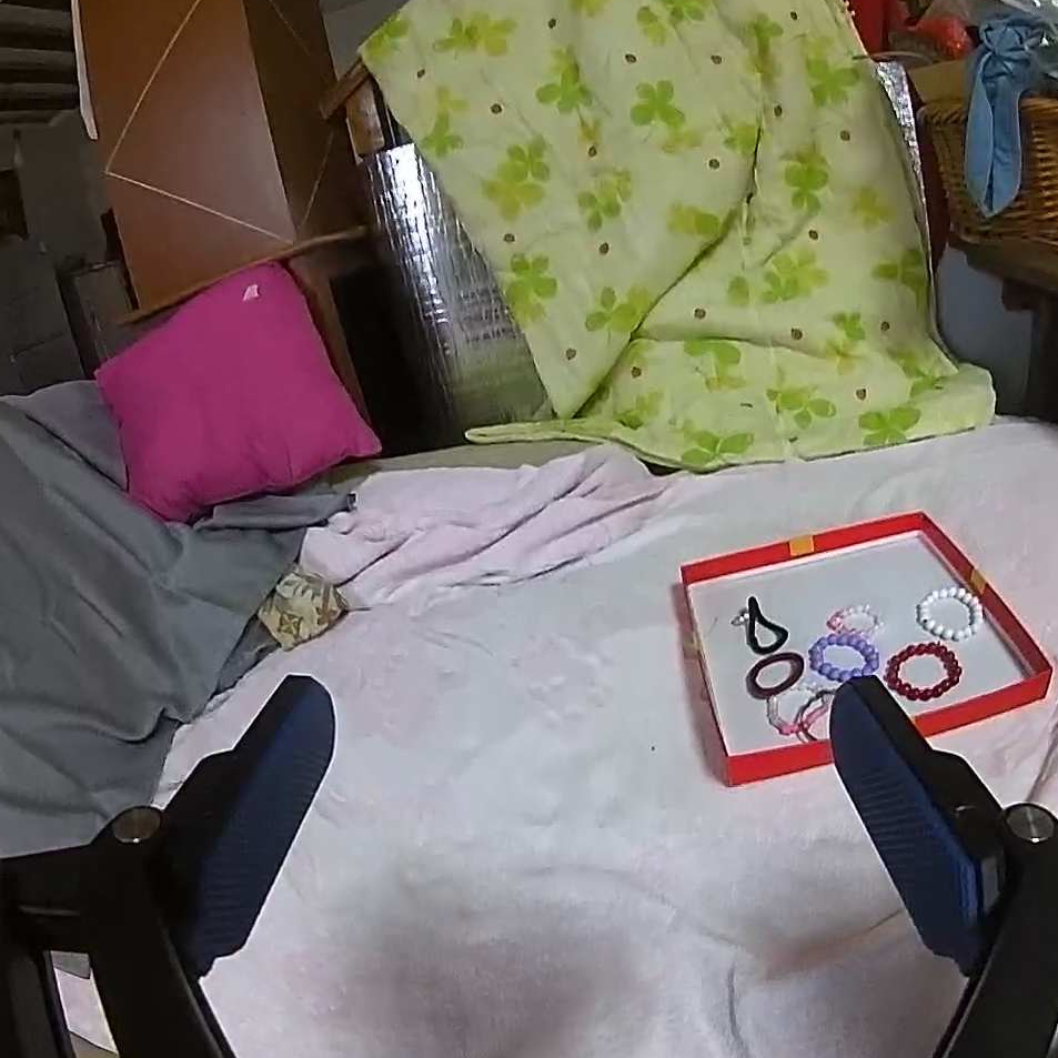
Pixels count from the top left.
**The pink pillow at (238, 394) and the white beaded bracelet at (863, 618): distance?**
approx. 0.861m

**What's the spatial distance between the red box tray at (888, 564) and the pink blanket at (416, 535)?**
approx. 0.564m

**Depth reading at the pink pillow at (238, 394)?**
approx. 0.899m

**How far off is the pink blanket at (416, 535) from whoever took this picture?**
approx. 0.854m

